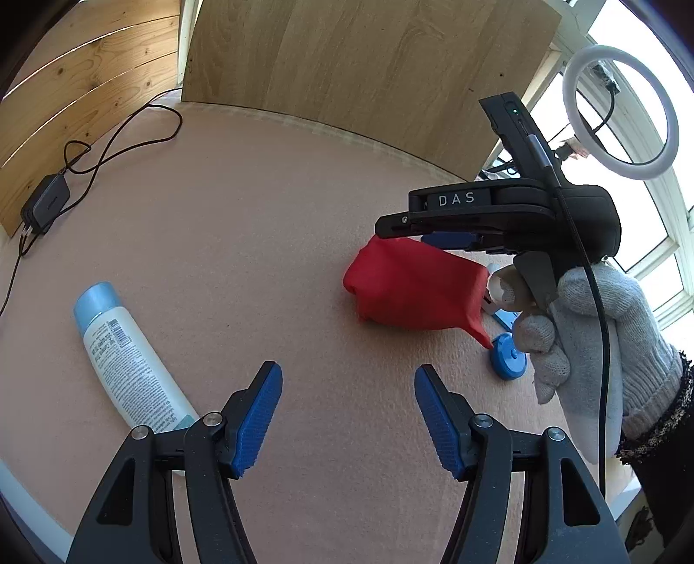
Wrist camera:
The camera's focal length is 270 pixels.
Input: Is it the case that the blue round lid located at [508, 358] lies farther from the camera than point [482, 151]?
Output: Nope
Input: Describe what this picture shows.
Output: A gloved hand holds a black device next to a red cloth-like item on a pinkish-brown surface, with a white and blue bottle to the left and two blue-padded gripper fingers in the foreground.
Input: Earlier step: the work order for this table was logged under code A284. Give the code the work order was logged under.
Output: A284
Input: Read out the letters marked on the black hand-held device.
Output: DAS
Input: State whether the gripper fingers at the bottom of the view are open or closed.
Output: The gripper fingers are open.
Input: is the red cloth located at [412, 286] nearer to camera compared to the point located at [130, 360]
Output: Nope
